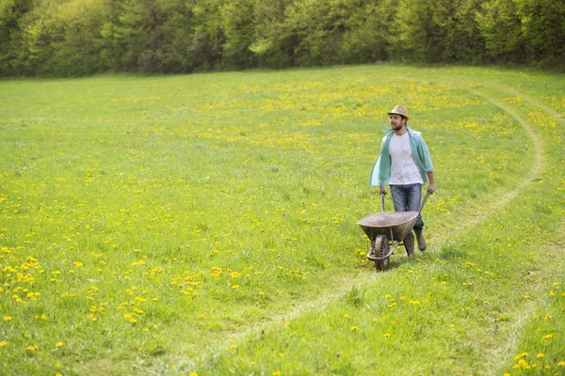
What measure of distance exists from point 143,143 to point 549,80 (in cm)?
3068

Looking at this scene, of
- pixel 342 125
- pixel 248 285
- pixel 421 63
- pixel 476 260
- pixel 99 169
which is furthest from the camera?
pixel 421 63

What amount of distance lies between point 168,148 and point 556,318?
61.8 feet

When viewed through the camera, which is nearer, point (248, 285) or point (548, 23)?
point (248, 285)

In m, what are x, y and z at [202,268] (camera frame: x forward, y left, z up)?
(8.94, 1.32, -1.33)

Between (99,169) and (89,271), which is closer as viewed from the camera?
(89,271)

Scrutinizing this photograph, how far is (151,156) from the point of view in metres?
21.2

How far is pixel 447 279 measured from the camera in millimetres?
8625

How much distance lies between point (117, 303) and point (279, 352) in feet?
7.91

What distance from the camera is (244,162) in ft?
68.2

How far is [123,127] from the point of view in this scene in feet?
103

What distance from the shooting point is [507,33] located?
48.0 metres

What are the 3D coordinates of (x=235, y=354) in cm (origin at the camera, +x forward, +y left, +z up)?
(582, 50, -180)

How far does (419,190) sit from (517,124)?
21.7m

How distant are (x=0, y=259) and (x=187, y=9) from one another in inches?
3017

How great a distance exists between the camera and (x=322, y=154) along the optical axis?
76.0ft

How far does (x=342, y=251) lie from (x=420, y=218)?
1656 mm

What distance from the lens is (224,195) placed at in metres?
14.7

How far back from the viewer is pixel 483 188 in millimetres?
17031

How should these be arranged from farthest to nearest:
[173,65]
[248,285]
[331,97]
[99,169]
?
1. [173,65]
2. [331,97]
3. [99,169]
4. [248,285]

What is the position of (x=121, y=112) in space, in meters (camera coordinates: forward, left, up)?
(39.88, 11.94, 5.60)

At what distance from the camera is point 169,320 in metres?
6.85

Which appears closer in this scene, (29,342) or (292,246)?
(29,342)
